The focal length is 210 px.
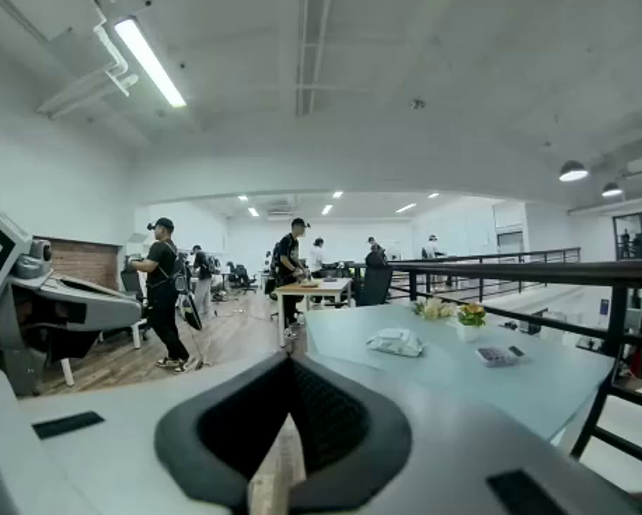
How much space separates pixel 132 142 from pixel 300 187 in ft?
9.988

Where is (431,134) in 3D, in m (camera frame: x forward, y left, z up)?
(3.074, -1.883, 2.027)

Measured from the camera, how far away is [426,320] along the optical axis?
3.228 ft

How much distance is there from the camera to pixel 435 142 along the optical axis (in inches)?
122.22

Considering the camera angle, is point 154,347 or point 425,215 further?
point 425,215

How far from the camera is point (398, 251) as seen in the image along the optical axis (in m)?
5.165

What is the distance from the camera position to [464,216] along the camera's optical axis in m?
4.940

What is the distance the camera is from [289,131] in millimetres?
2933

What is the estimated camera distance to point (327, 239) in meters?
5.021

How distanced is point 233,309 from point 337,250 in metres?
2.758

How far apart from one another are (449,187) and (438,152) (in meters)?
0.613

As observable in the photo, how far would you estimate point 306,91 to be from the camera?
2.457 m

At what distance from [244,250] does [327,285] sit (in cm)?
320.1

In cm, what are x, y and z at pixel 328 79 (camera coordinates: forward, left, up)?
(231.1, -16.3, 236.0)

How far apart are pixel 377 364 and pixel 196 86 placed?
11.076ft

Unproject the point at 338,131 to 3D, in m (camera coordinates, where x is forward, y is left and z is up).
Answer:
(2.994, -0.308, 1.953)

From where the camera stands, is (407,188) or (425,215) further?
(425,215)

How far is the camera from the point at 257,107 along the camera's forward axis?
106.95 inches

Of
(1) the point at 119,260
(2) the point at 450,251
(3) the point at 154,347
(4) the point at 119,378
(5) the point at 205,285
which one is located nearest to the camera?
(4) the point at 119,378

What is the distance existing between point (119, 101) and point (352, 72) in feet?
10.169

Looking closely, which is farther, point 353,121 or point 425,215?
point 425,215

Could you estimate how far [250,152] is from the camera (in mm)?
2893

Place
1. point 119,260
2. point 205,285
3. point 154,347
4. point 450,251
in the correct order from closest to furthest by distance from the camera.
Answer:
point 154,347 → point 119,260 → point 205,285 → point 450,251
